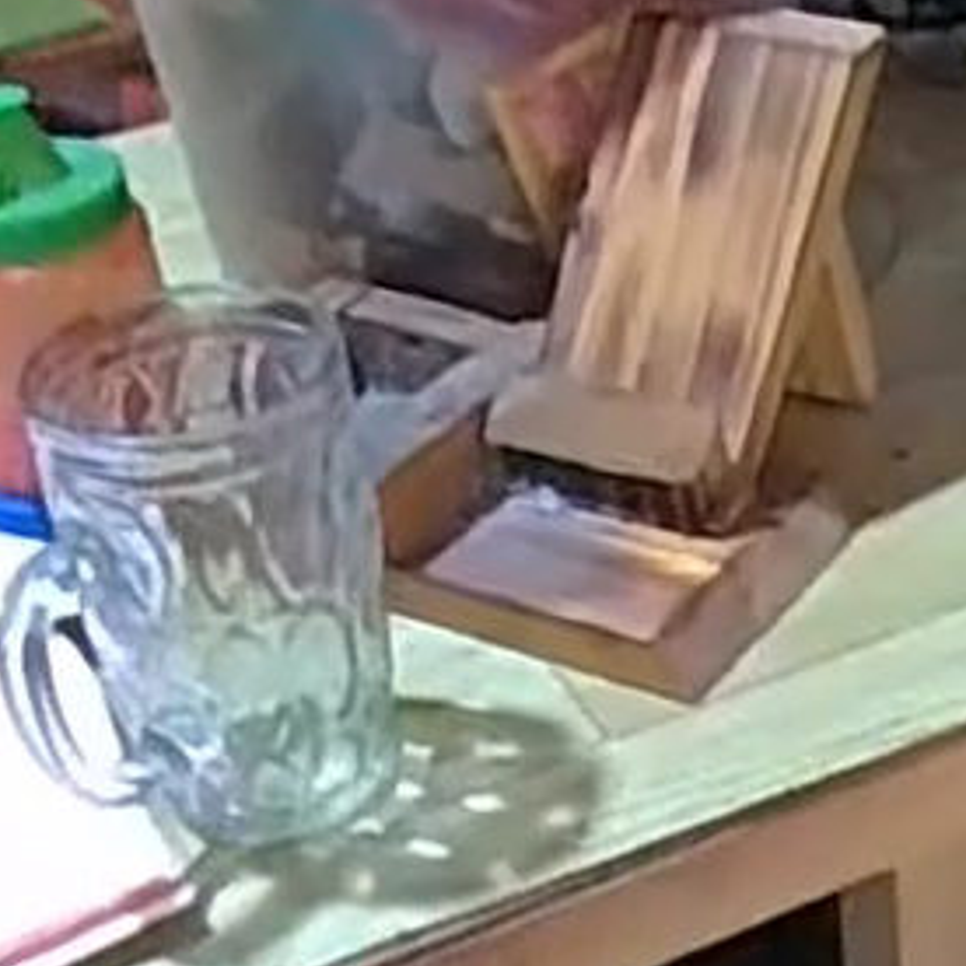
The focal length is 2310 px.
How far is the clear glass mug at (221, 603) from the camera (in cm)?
57.6
